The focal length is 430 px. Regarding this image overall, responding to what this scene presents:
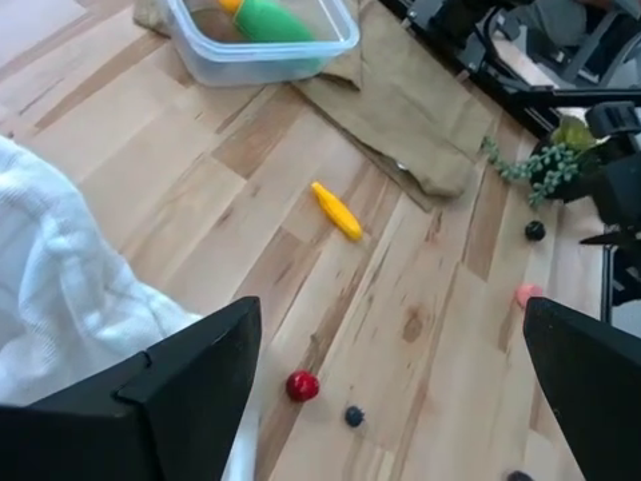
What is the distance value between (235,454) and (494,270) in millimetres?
334

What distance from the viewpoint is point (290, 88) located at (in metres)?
0.45

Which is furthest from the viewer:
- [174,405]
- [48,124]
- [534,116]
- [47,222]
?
[534,116]

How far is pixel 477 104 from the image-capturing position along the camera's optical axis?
587mm

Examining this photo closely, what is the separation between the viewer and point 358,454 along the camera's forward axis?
329 millimetres

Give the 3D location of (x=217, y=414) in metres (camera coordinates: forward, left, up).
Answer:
(0.082, 0.019, -0.032)

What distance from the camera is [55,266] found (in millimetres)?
240

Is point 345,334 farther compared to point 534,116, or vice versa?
point 534,116

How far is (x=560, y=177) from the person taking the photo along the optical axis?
0.51 m

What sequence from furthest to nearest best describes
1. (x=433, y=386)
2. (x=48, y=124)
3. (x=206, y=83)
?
(x=206, y=83) > (x=433, y=386) > (x=48, y=124)

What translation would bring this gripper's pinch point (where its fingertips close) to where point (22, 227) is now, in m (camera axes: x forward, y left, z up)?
(0.134, 0.177, 0.027)

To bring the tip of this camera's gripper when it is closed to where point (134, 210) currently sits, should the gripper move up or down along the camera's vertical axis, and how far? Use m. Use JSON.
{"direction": "up", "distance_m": 0.042}

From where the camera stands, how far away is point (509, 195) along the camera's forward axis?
1.779ft

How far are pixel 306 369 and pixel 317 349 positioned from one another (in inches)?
0.73

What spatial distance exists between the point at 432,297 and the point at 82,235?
302 millimetres

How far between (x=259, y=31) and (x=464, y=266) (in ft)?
1.02

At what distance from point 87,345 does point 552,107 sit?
62.9cm

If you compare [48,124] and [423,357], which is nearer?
[48,124]

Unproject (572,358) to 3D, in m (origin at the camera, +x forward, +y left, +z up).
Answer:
(0.082, -0.051, -0.024)

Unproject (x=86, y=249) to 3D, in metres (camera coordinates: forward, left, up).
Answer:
(0.246, 0.126, -0.005)

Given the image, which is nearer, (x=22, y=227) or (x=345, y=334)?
(x=22, y=227)

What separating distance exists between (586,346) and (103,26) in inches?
17.42

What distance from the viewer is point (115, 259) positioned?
10.83 inches

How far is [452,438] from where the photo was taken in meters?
0.37

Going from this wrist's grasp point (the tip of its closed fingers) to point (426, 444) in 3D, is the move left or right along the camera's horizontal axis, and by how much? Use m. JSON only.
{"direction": "right", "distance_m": 0.069}

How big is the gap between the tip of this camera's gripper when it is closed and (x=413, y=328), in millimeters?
303

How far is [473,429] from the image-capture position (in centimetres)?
37.9
